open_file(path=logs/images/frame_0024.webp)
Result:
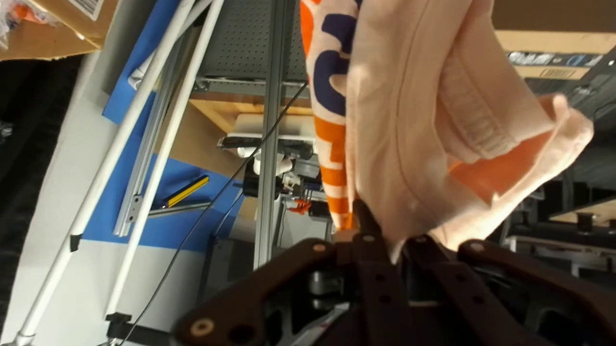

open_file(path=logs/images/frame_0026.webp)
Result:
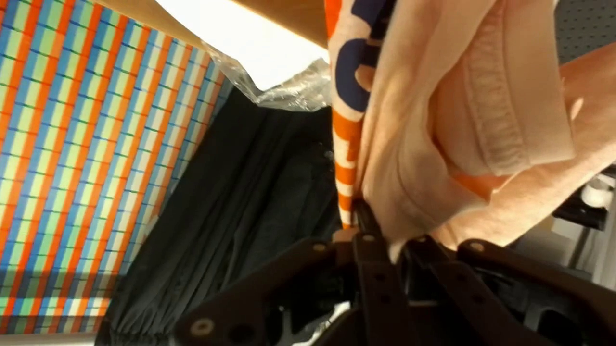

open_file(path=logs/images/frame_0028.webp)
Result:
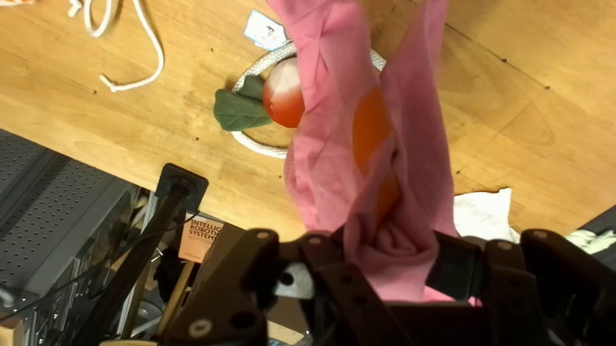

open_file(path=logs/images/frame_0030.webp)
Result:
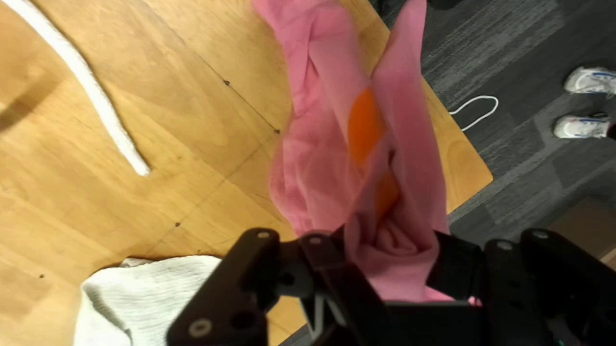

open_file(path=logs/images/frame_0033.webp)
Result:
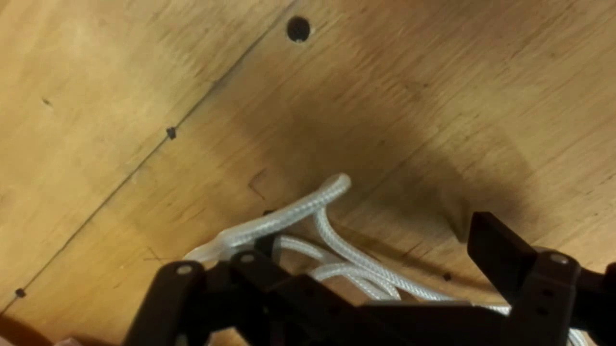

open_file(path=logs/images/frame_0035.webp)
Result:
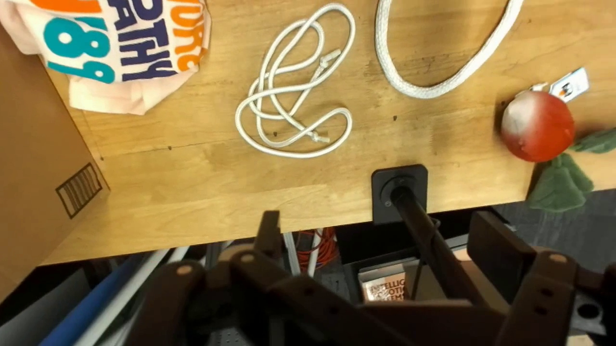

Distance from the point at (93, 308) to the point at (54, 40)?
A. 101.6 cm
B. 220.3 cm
A
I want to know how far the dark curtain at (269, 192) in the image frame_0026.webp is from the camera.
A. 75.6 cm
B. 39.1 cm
A
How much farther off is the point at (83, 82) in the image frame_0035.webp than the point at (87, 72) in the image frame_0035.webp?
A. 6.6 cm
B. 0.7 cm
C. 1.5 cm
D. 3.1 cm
A
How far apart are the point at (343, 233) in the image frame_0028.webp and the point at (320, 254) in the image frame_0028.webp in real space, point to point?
1.7 cm
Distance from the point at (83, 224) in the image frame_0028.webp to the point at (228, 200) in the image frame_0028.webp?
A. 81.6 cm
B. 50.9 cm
A
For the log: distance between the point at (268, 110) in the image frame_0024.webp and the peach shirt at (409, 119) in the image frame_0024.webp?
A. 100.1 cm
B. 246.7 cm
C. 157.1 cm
A
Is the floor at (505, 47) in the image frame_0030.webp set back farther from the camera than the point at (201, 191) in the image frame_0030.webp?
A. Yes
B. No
A
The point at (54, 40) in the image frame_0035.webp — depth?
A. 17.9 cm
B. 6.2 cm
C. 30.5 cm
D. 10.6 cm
C
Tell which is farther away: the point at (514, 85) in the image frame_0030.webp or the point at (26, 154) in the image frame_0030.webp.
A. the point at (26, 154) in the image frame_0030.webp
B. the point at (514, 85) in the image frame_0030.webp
B
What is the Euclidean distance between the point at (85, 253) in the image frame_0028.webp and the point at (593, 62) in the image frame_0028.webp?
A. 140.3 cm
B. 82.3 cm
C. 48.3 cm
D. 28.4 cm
A
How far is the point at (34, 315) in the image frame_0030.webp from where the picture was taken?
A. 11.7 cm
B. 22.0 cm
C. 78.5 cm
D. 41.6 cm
D
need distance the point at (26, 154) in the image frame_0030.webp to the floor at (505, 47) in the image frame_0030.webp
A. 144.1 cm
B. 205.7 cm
A
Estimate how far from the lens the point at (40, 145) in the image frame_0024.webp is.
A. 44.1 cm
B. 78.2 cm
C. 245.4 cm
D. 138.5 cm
B
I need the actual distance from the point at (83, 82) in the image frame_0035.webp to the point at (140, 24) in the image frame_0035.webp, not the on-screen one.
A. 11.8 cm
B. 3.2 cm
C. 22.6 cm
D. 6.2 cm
A
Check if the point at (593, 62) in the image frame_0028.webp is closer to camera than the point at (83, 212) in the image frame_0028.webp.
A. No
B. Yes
B
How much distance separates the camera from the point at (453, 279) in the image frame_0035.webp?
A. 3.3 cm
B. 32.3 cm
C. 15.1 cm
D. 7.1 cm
B
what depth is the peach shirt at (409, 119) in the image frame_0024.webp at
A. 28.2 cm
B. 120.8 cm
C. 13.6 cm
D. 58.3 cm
C
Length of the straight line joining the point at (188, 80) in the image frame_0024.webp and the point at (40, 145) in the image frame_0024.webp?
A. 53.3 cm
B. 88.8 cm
A
